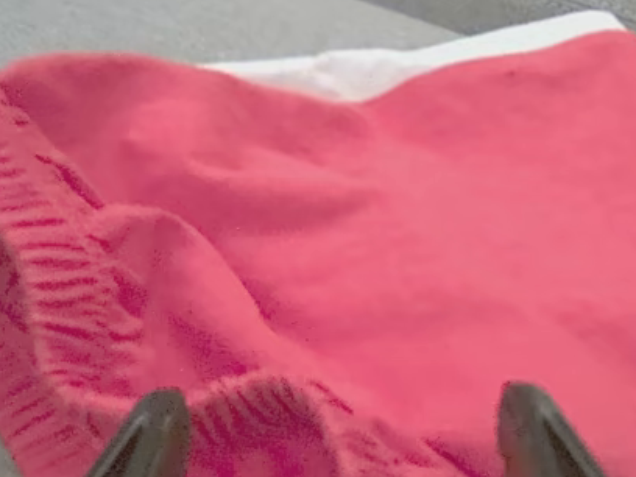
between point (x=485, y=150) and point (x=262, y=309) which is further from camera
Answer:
Point (x=485, y=150) is more distant.
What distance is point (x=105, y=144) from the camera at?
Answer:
Its depth is about 183 mm.
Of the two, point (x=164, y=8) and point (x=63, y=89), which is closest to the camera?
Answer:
point (x=63, y=89)
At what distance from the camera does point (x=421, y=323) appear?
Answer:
I'd estimate 160 mm.
